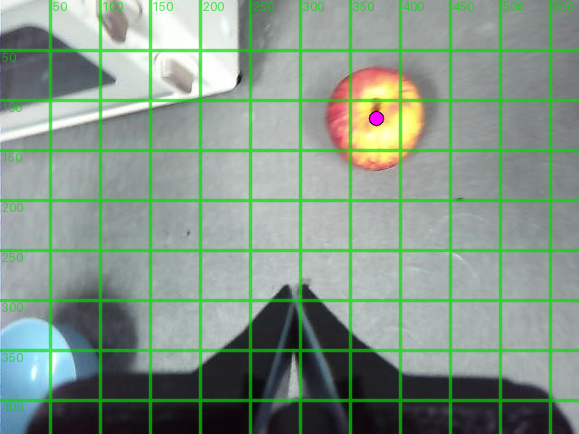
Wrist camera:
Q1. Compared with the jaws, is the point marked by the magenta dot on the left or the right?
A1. right

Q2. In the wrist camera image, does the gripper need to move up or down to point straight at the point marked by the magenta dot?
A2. up

